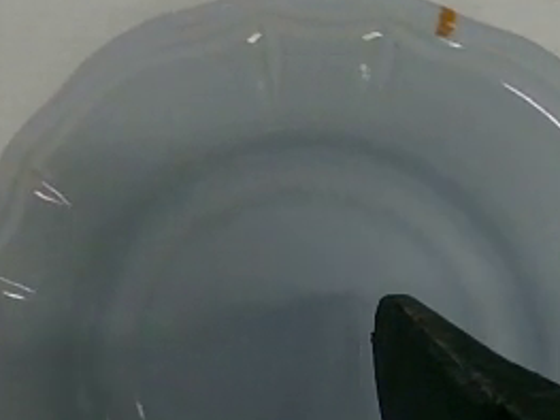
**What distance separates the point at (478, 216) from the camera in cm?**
17.5 centimeters

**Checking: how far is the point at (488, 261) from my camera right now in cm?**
17.4 centimeters

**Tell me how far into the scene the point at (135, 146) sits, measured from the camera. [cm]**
18.4 centimeters

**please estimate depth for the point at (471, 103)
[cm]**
17.6 centimeters

